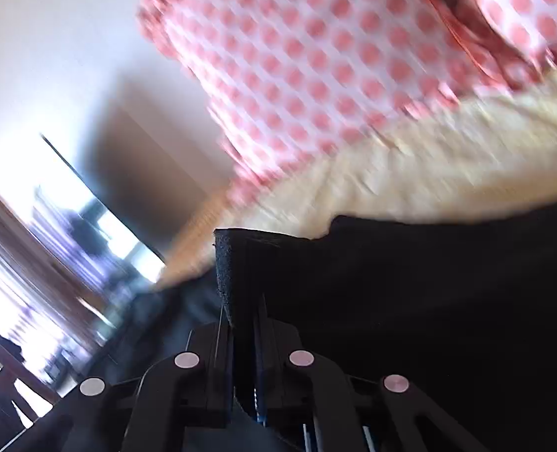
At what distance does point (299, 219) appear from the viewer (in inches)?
14.13

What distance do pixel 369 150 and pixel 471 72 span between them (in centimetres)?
16.6

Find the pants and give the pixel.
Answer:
(467,322)

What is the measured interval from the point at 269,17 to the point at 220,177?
491mm

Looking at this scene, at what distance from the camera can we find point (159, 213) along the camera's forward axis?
1037 mm

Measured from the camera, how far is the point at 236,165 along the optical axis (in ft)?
2.44

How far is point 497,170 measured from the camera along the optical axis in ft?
0.64

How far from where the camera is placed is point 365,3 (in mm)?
290

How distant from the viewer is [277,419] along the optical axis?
0.07m

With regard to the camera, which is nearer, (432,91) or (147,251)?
(432,91)

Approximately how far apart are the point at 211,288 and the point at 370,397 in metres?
0.29

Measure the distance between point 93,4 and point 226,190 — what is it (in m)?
0.59

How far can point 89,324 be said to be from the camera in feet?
6.74

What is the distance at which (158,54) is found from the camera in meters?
0.57

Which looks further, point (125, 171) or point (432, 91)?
point (125, 171)

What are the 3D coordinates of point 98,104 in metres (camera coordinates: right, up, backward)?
(-0.523, 0.364, -0.736)

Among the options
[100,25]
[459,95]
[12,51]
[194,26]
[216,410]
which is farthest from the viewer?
[12,51]

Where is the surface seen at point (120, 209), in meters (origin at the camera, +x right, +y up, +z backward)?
(-0.500, 0.053, -0.879)
